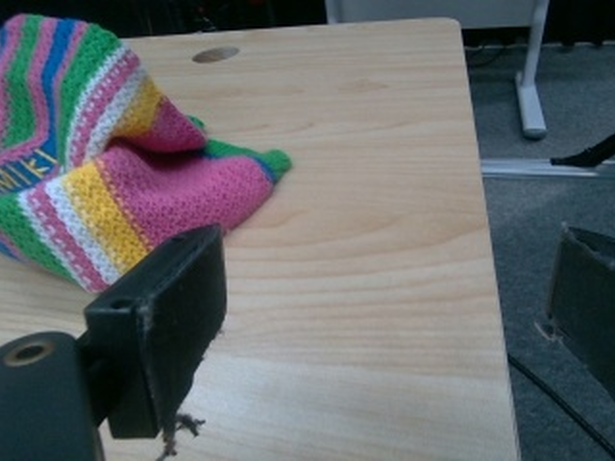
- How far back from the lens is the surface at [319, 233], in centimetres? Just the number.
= 20.3
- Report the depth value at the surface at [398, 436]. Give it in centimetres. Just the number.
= 12.5
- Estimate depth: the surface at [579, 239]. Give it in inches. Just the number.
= 3.1
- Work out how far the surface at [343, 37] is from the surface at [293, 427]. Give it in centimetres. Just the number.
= 40.4
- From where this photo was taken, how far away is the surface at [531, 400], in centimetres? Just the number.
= 71.7
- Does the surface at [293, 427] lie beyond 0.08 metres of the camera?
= Yes.
